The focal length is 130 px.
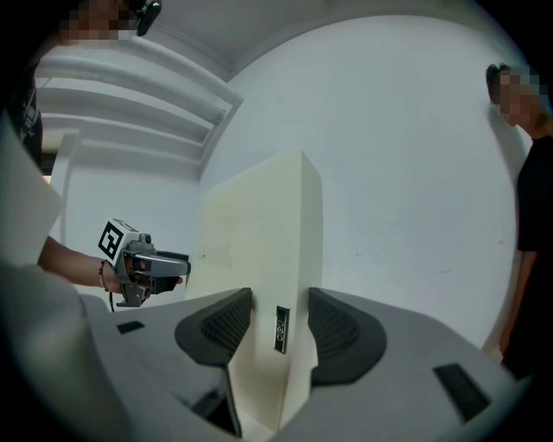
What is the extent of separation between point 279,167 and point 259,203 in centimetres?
4.1

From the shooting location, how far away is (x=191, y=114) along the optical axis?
0.675m

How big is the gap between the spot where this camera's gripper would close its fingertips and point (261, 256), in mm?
24

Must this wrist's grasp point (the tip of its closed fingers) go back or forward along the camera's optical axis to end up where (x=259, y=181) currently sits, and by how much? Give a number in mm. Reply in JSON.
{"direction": "forward", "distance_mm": 22}

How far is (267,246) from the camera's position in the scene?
0.368ft

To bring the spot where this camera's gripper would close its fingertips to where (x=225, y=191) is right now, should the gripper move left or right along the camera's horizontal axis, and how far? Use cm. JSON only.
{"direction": "left", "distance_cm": 5.8}

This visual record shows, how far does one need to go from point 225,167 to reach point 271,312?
79.2 cm

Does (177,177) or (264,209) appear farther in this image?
(177,177)

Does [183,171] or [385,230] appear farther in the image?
[183,171]

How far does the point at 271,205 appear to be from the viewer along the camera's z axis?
0.385 ft

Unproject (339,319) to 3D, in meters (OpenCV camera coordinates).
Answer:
(0.037, 0.060, 0.064)

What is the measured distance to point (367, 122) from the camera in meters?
0.323

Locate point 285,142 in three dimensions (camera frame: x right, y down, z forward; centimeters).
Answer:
(3.1, -33.5, 49.7)

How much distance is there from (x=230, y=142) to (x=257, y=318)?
868 millimetres

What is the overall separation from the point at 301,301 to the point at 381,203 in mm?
385

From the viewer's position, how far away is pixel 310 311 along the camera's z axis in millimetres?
97

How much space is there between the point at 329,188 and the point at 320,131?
225mm

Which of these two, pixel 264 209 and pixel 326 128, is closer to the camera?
pixel 264 209

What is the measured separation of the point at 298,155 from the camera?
119mm

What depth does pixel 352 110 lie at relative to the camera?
345mm

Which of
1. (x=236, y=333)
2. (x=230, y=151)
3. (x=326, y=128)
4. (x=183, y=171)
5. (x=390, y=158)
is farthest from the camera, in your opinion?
(x=183, y=171)

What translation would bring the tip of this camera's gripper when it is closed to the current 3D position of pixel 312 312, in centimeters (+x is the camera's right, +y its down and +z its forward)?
(3.6, 2.4, -1.1)

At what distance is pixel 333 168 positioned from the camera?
0.399 metres

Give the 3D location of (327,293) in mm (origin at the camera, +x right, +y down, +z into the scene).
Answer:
(38, 57, 91)

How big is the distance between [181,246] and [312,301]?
3.195ft

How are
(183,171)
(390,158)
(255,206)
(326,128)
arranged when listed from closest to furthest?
(255,206) → (390,158) → (326,128) → (183,171)

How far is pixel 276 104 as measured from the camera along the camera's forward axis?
0.517 metres
